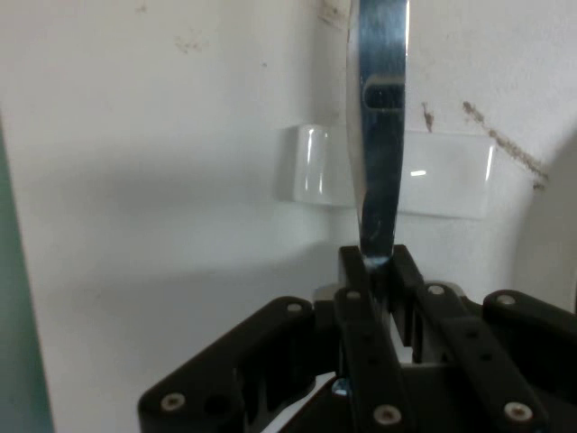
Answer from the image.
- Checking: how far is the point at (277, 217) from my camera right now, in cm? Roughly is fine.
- roughly 23 centimeters
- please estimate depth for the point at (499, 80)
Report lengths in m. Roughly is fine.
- roughly 0.21 meters
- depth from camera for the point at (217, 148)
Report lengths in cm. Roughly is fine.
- roughly 23 centimeters
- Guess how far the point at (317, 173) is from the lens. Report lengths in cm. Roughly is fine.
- roughly 21 centimeters
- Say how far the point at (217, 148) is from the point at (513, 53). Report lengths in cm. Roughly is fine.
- roughly 12 centimeters
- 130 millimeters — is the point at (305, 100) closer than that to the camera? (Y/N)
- N
